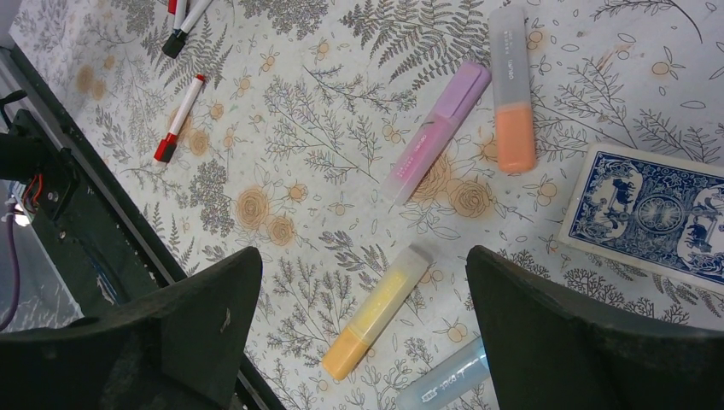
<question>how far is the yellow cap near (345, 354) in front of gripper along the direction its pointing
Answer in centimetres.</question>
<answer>1.5 cm</answer>
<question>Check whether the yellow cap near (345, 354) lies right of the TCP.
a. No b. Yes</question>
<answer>a.</answer>
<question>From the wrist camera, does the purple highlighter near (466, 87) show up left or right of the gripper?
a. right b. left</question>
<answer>a.</answer>
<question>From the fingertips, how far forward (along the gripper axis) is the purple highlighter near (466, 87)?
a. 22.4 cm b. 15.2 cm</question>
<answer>b.</answer>
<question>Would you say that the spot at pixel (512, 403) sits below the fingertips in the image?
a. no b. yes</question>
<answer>b.</answer>
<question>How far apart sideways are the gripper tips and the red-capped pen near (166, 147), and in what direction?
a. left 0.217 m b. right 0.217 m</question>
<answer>a.</answer>
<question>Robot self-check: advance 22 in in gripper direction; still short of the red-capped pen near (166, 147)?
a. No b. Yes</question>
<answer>a.</answer>
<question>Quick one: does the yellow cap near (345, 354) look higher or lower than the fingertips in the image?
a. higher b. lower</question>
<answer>b.</answer>
